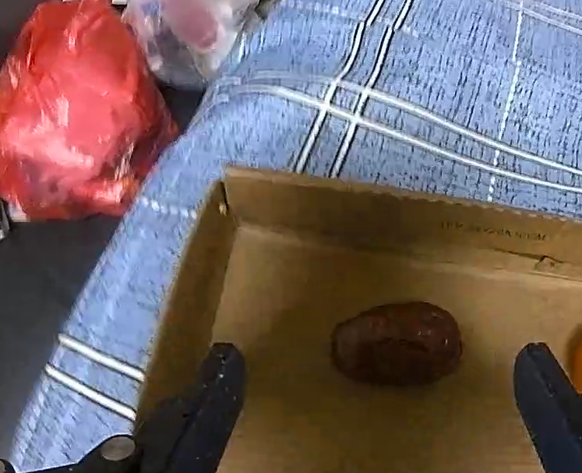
The distance separating the surface at (311, 197) and the dark red date at (396, 344) is roughly 2.3 in.
Relative to the camera, the dark red date at (396, 344) sits at a depth of 5.9 in.
Looking at the surface at (257, 117) and the surface at (549, 330), what sits nearer the lens is the surface at (549, 330).
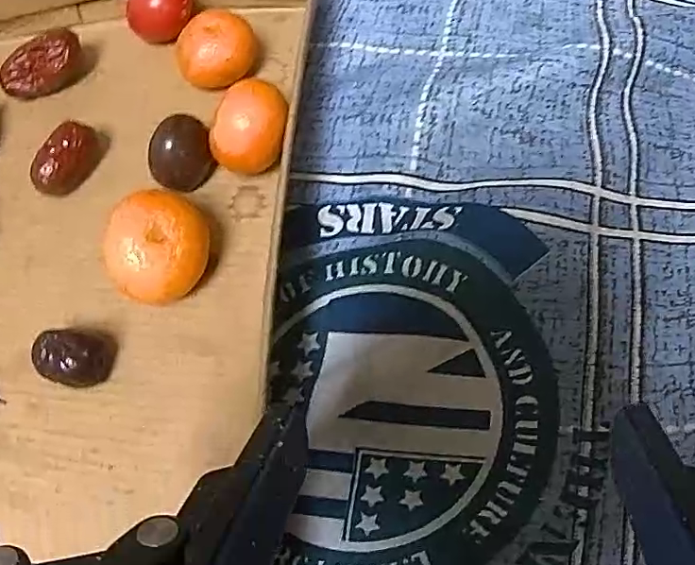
The distance separating the cardboard tray at (66, 457) and the surface at (458, 204) is roughly 6.3 in.
Relative to the camera, the cardboard tray at (66, 457) sits at a depth of 6.7 in.
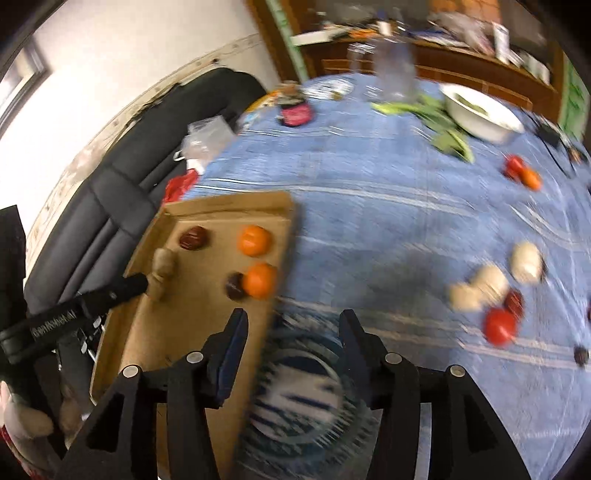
The distance separating the surface at (402, 222) and the blue patterned plate at (295, 398) is roughly 7.6 in.
Relative to the camera, the surface at (487, 239) sits at a depth of 6.3 in.
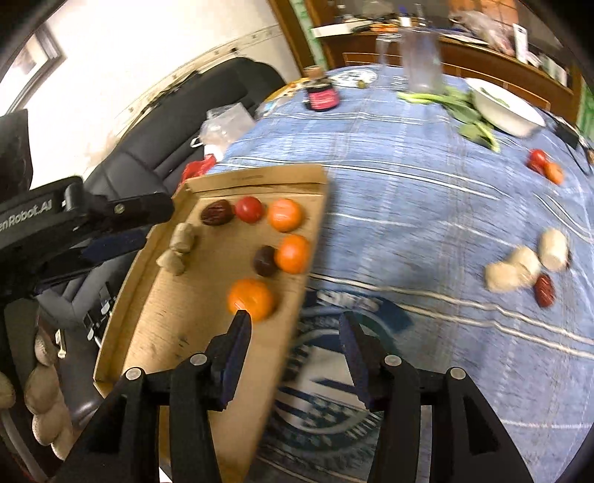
The distance separating the surface at (99, 210) and the surface at (254, 110) is roughly 44.5 in.
Relative to the camera, the surface at (194, 82) sits at a depth of 32.6 in.
